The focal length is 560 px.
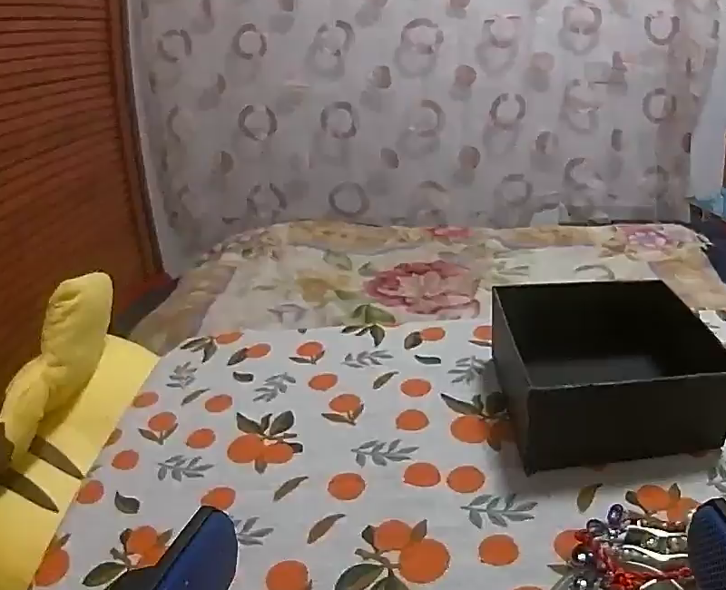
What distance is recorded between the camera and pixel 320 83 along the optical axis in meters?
2.051

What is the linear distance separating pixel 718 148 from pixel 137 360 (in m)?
2.336

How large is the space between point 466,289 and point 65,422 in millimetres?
875

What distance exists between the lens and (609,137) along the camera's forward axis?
2015 millimetres

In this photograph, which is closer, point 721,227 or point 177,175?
point 721,227

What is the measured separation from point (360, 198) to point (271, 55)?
2.238 feet

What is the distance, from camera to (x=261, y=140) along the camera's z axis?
2149 millimetres

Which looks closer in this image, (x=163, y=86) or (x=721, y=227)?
(x=721, y=227)

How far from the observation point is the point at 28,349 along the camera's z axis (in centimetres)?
82.9

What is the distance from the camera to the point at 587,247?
135.6cm

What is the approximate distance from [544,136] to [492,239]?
876mm

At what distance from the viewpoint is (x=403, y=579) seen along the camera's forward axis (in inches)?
9.14

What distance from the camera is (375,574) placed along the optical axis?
0.780ft

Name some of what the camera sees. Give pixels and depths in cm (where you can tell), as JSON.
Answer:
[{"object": "floral blanket", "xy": [427, 269], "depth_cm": 131.4}, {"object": "ring-patterned curtain", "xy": [427, 41]}, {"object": "yellow plush toy", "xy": [26, 458], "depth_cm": 46.9}, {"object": "open black box", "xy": [613, 383]}]

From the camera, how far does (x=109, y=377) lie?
1.924 ft

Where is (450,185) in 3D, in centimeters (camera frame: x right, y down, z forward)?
(33.8, -43.8, 217.7)

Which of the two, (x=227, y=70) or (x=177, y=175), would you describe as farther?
(x=177, y=175)

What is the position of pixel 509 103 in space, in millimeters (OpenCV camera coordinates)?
(541, -755, 2025)
